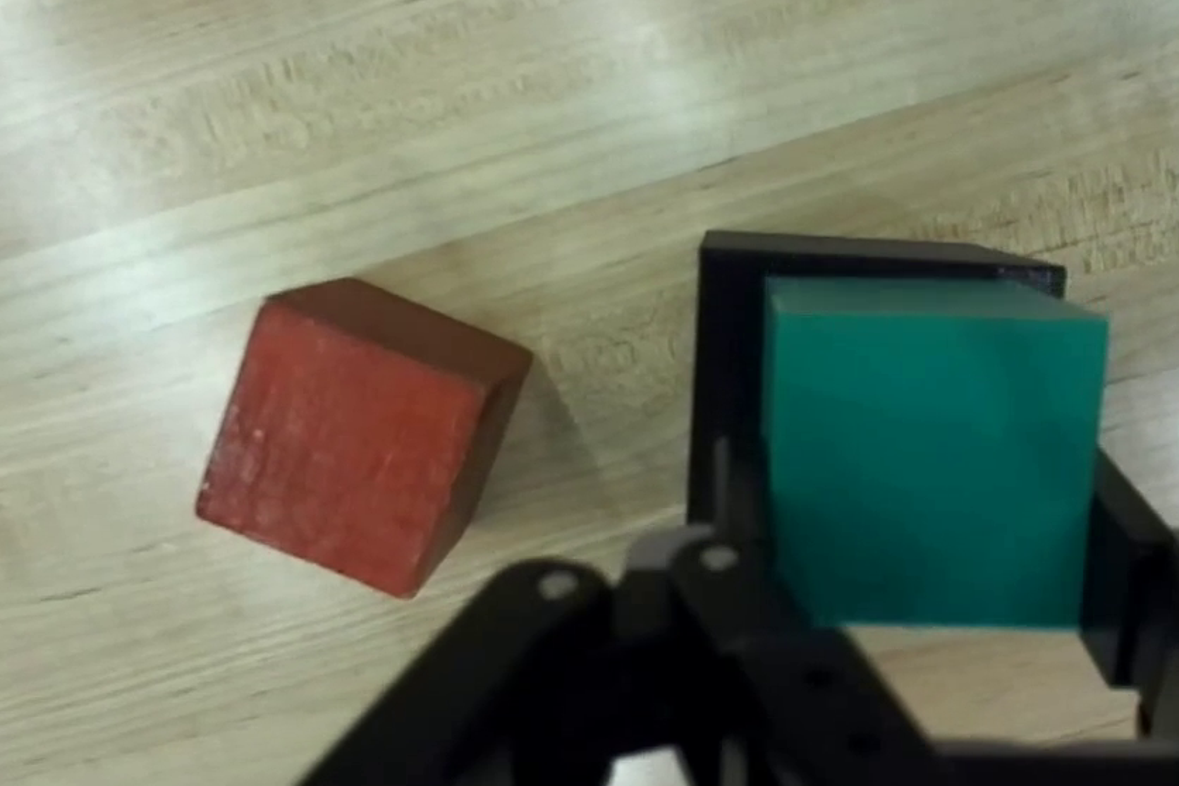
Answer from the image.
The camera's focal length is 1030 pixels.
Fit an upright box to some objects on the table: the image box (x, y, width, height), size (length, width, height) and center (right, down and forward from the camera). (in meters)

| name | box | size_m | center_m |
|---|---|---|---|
| red wooden block | [196, 279, 336, 318] | [0.053, 0.052, 0.054] | [-0.045, 0.006, 0.247] |

